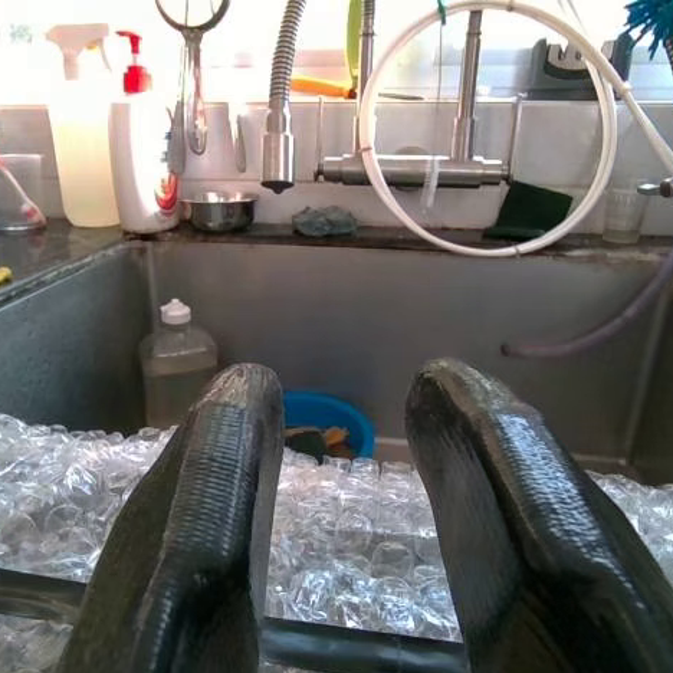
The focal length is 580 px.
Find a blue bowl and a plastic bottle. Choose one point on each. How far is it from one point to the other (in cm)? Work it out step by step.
Blue bowl: pixel (321, 410), depth ≈ 63.3 cm
Plastic bottle: pixel (138, 118), depth ≈ 57.3 cm
Gap in the image plane ≈ 35.0 cm
Depth gap = 63.3 − 57.3 = 6.0 cm
Straight-line distance = √(gap in the image plane² + depth gap²) = √(35.0² + 6.0²) = 35.5 cm
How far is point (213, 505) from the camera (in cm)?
6.2
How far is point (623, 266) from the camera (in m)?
0.540
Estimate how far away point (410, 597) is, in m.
0.130
